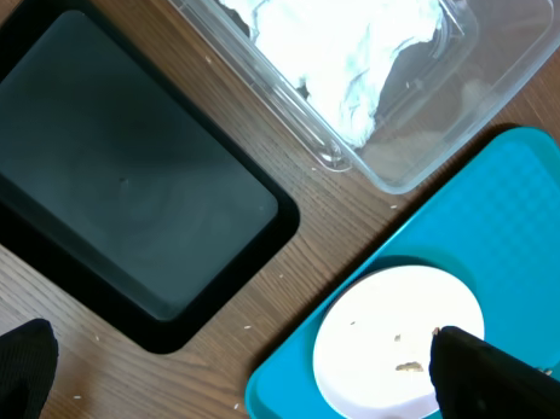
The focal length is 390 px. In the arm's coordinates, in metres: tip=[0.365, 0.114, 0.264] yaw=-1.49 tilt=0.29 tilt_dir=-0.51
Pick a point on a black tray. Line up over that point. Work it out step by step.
Black tray: pixel (63, 146)
Where the gripper would land: (197, 176)
Error right in the picture ~ -0.113 m
Error up in the picture ~ 0.026 m
Picture right, in the arm's axes = (cos(yaw), sin(yaw)) = (cos(-1.49), sin(-1.49)) = (0.081, -0.997)
Picture up, in the arm's axes = (-sin(yaw), cos(yaw)) = (0.997, 0.081)
Move = error right * picture right + error up * picture up = -0.113 * (0.081, -0.997) + 0.026 * (0.997, 0.081) = (0.017, 0.115) m
Target = tip + move = (0.365, 0.114) + (0.017, 0.115) = (0.382, 0.229) m
Length of the move = sqrt(0.017**2 + 0.115**2) = 0.116 m
Lined up already (within 0.02 m)? 0.116 >= 0.02, so no
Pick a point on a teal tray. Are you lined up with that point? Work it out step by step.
Teal tray: pixel (514, 230)
Where the gripper would land: (197, 176)
Error right in the picture ~ 0.334 m
Error up in the picture ~ -0.062 m
Picture right, in the arm's axes = (cos(yaw), sin(yaw)) = (cos(-1.49), sin(-1.49)) = (0.081, -0.997)
Picture up, in the arm's axes = (-sin(yaw), cos(yaw)) = (0.997, 0.081)
Move = error right * picture right + error up * picture up = 0.334 * (0.081, -0.997) + (-0.062) * (0.997, 0.081) = (-0.035, -0.338) m
Target = tip + move = (0.365, 0.114) + (-0.035, -0.338) = (0.330, -0.224) m
Length of the move = sqrt((-0.035)**2 + (-0.338)**2) = 0.340 m
Lined up (within 0.02 m)? 0.340 >= 0.02, so no
